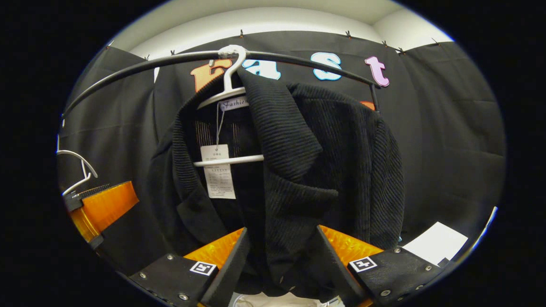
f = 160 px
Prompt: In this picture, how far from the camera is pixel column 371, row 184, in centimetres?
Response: 13.6 centimetres

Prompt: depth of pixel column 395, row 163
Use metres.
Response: 0.130 metres

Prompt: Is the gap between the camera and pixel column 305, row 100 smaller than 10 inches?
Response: Yes

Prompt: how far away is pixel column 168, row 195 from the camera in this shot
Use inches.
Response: 7.9 inches

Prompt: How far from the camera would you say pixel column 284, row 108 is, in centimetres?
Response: 14.2 centimetres

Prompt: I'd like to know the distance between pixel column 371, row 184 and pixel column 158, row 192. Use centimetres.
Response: 31.8 centimetres

